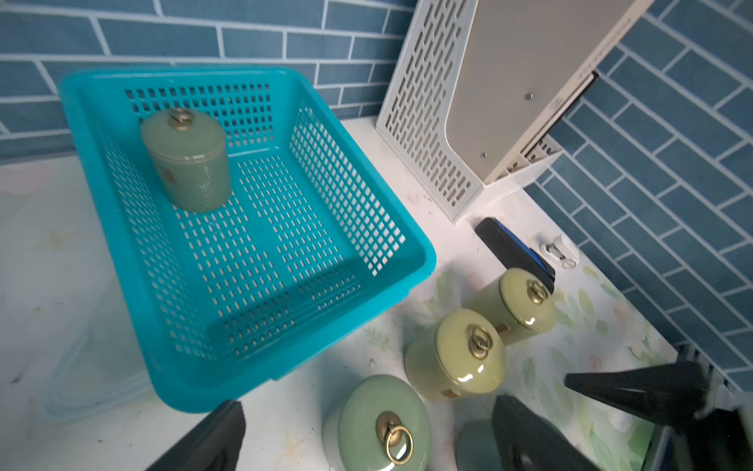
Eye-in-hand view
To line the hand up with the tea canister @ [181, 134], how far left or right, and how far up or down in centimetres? 20.3 cm left, 6.5 cm up.
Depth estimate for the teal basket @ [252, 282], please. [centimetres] 32.6 cm.
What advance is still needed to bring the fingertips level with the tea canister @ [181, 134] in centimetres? 24.8 cm.
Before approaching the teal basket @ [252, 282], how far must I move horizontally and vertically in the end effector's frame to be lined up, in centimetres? 14.3 cm left, 9.0 cm down.
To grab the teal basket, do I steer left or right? Left.
